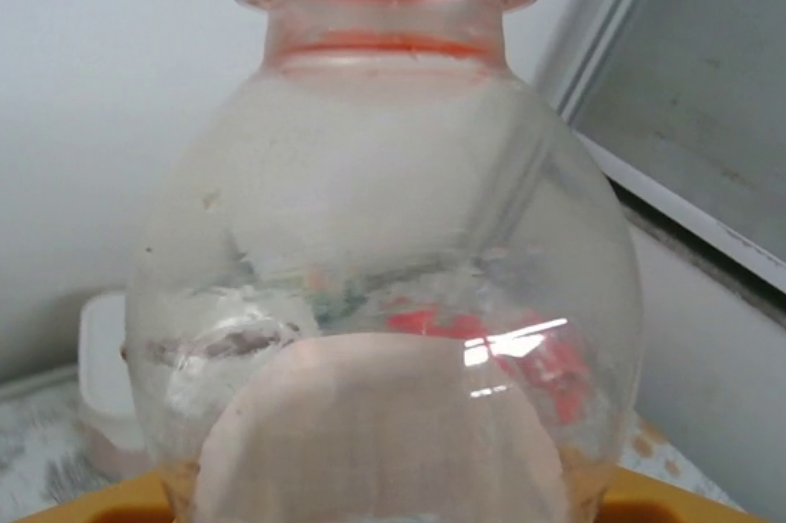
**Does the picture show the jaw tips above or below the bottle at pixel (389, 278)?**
below

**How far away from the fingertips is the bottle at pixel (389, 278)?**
4.8 centimeters

